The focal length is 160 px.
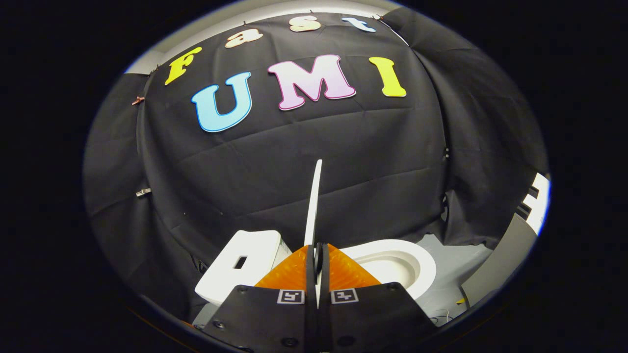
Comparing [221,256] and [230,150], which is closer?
[221,256]

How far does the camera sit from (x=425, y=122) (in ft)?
2.312

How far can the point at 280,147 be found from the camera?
677mm

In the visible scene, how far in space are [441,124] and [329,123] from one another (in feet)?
2.364

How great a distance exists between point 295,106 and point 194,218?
0.874m

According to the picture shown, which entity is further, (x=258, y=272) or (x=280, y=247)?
(x=280, y=247)

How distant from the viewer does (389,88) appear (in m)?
0.637

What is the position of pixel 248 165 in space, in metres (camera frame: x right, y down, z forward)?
(-0.315, -0.091, 0.675)

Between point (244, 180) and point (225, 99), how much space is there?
461mm

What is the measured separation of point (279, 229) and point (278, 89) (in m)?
0.775

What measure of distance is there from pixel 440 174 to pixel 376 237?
63.3 cm

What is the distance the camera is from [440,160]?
2.581ft

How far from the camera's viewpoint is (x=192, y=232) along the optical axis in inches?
28.24

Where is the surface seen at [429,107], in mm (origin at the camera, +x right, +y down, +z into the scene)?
(649, -508, 673)

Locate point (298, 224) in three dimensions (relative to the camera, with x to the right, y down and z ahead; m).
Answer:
(-0.102, 0.239, 0.785)

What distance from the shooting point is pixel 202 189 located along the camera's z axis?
66.5cm

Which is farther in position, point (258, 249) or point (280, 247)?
point (280, 247)

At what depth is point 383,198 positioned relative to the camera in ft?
2.653

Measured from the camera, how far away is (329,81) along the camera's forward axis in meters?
0.607

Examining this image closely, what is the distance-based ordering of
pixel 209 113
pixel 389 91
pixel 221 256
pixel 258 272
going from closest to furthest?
1. pixel 258 272
2. pixel 221 256
3. pixel 209 113
4. pixel 389 91

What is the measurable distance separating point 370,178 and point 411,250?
0.440 metres

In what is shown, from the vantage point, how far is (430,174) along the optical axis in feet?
2.646

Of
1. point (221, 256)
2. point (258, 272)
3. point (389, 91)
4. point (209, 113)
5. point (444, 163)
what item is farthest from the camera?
point (444, 163)
